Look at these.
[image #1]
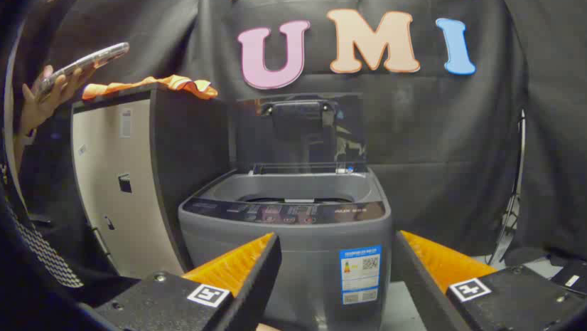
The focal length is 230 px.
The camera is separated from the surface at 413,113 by 69.9 centimeters.
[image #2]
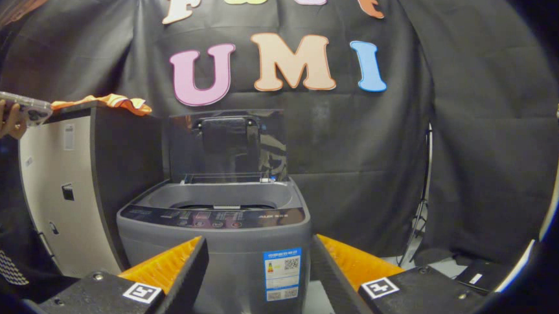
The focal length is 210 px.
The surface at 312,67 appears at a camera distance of 76.4 centimeters.
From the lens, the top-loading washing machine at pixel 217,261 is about 25.5 centimeters away.
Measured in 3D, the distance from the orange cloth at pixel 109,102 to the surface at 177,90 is 51.4 centimeters.
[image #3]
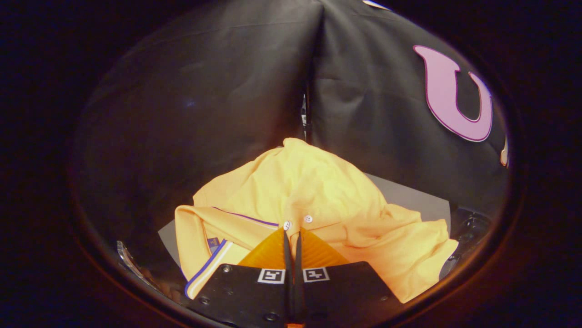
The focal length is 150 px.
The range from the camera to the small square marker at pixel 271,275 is 5.8 centimeters.
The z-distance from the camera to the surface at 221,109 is 23.2 centimeters.
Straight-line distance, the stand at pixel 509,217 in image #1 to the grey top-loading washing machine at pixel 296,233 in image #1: 105.4 centimeters.
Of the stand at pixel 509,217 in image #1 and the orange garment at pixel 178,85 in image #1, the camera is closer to the orange garment.
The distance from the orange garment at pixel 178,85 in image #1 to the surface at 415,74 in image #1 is 73.0 centimeters.
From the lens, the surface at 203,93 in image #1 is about 47.3 centimeters away.
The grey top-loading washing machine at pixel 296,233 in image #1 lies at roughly 29.3 centimeters from the camera.
